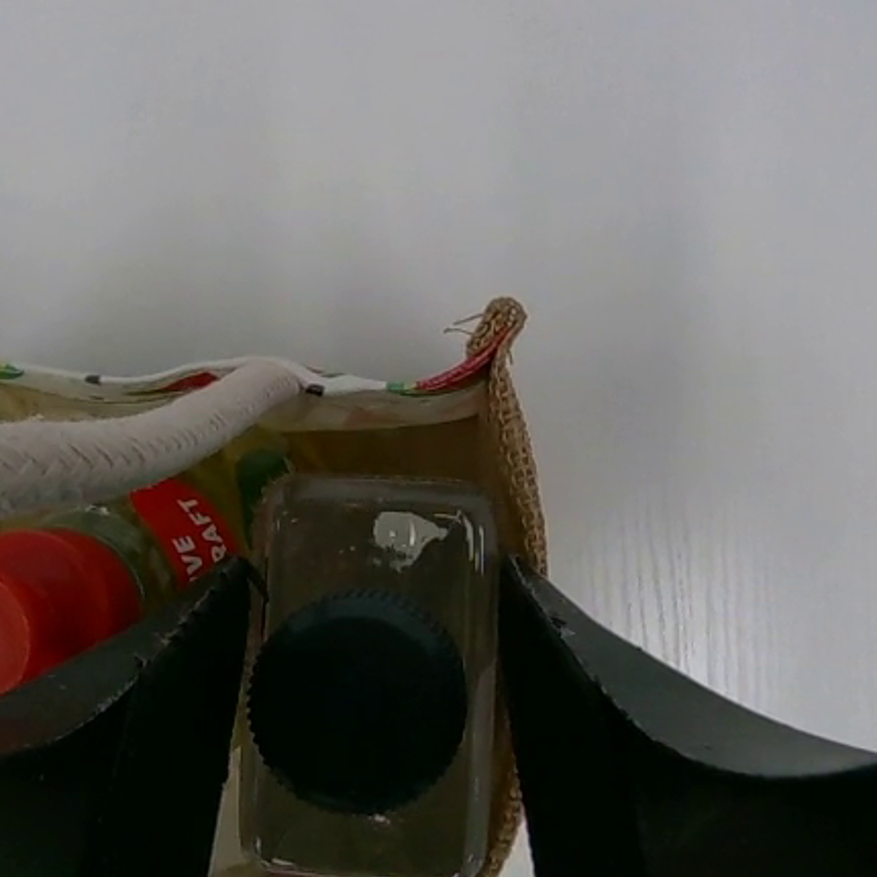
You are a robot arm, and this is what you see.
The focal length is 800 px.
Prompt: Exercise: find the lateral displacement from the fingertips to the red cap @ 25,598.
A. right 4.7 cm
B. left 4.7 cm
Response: B.

